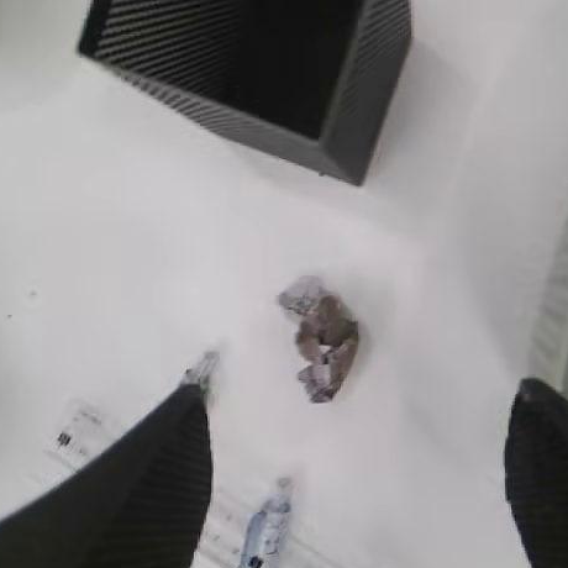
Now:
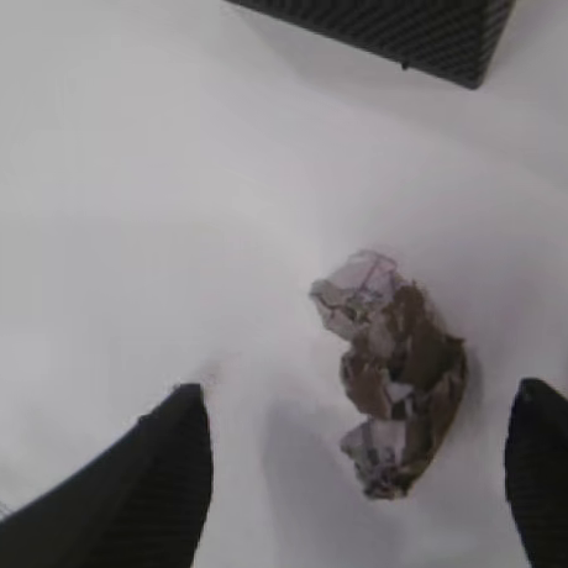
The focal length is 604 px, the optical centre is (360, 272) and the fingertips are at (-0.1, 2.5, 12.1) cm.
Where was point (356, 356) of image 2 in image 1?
[302, 332]
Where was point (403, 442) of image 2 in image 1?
[328, 374]
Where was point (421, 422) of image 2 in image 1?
[336, 364]
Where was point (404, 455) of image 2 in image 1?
[329, 380]
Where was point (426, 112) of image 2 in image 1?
[334, 200]
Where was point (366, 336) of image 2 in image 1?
[306, 322]
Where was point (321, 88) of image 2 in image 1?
[276, 186]
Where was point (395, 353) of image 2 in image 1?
[321, 330]
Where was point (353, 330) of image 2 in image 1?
[300, 319]
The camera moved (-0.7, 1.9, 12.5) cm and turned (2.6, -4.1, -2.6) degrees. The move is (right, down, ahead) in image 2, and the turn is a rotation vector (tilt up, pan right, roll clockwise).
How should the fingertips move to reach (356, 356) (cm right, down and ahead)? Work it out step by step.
In image 1: (302, 332)
Lens distortion: small, but there's too little parallax to triangulate reliably
Depth by eye ≈ 12.4 cm
Right of the camera = (x − centre x) × depth ÷ focal length = (356 − 360) × 12.4 ÷ 604 = -0.1 cm
Down from the camera = (y − centre y) × depth ÷ focal length = (356 − 272) × 12.4 ÷ 604 = 1.7 cm
Offset = (right, down, depth) − fingertips = (-0.1, 1.7, 12.4) − (-0.1, 2.5, 12.1) = (0.0, -0.8, 0.3) cm
Between the fingers? maybe
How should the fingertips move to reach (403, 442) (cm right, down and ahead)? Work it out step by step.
In image 1: (328, 374)
Lens distortion: small
Without the rotation = (328, 374) rotated by (-2.6, 4.1, 2.6) degrees = (366, 402)
Disparity in y = 402 − 442 = -40 px
Pixels from centre = 402 − 272 = 130 px
Depth = (focal length × move down − pixels from centre × move ahead) ÷ disparity = (604 × 1.9 − 130 × 12.5) ÷ (-40) = (1147.6 − 1625) ÷ (-40) = -477.4 ÷ (-40) = 11.9 cm
Right of the camera = (x − centre x) × depth ÷ focal length = (403 − 360) × 11.9 ÷ 604 = 0.8 cm
Down from the camera = (y − centre y) × depth ÷ focal length = (442 − 272) × 11.9 ÷ 604 = 3.3 cm
Offset = (right, down, depth) − fingertips = (0.8, 3.3, 11.9) − (-0.1, 2.5, 12.1) = (0.9, 0.8, -0.2) cm
Between the fingers? yes
